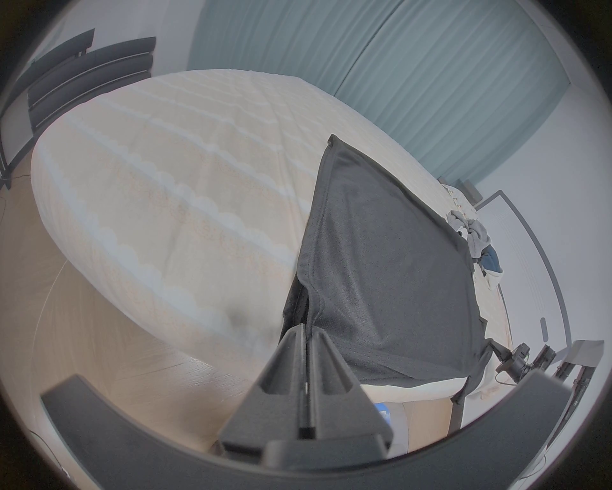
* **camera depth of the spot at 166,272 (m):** 0.099
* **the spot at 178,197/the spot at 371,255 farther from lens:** spot at 371,255
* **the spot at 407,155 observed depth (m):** 0.880
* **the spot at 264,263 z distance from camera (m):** 0.138
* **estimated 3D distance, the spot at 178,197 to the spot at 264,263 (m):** 0.100
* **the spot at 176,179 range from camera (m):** 0.131
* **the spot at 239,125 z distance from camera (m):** 0.219
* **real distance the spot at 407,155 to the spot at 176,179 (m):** 1.205
